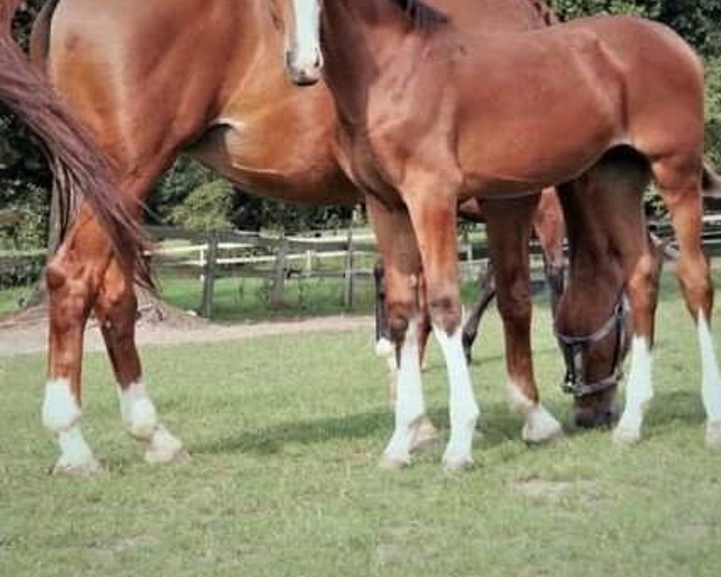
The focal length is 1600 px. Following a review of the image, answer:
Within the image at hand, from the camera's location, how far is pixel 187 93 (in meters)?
8.70

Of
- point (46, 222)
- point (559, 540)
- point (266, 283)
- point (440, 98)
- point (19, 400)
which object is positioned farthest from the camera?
point (46, 222)

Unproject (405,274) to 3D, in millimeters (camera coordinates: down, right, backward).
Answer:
(-72, 237, -8480)

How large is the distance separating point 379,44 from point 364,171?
2.12ft

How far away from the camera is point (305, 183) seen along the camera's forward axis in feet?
29.7

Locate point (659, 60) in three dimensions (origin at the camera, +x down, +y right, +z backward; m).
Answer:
(-1.18, 1.55, -8.31)

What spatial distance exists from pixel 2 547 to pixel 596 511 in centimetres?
251

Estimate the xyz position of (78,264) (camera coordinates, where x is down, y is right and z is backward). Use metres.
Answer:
(-0.13, -1.51, -8.59)

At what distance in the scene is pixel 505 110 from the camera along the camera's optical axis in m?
8.14

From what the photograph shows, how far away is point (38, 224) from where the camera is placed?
1292 inches

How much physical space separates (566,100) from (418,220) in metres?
1.02

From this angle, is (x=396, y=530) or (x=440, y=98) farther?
(x=440, y=98)

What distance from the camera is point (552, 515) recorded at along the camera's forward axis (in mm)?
6724

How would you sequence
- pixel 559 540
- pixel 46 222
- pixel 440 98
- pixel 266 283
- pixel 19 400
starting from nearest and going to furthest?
pixel 559 540, pixel 440 98, pixel 19 400, pixel 266 283, pixel 46 222

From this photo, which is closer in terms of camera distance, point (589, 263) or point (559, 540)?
point (559, 540)

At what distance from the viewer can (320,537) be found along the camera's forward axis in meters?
6.55

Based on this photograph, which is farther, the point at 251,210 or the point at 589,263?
the point at 251,210

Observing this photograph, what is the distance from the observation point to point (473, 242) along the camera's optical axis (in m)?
39.0

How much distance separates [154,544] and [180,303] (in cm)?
2485

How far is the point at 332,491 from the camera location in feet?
25.0

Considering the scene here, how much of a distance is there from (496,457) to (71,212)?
263cm

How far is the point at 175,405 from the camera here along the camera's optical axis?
12105 millimetres

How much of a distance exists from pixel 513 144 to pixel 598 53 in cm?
69
